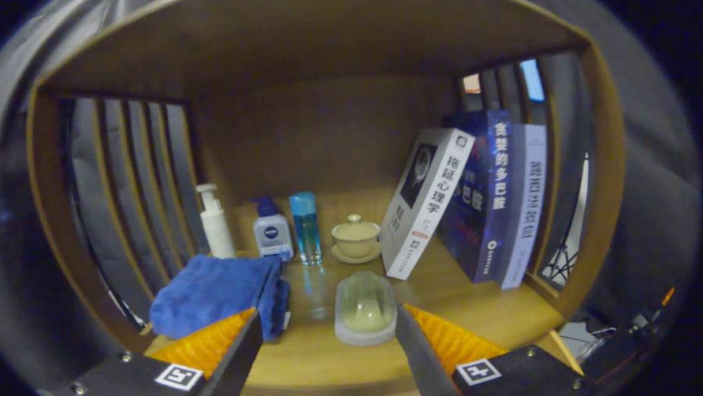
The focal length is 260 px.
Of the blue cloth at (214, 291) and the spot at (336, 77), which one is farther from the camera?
The spot at (336, 77)
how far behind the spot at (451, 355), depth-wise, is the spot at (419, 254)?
About 264 millimetres
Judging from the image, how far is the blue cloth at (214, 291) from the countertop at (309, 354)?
About 138 millimetres
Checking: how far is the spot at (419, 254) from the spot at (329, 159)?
About 247 millimetres
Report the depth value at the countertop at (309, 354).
About 223 millimetres
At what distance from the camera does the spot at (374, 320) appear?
About 239 millimetres
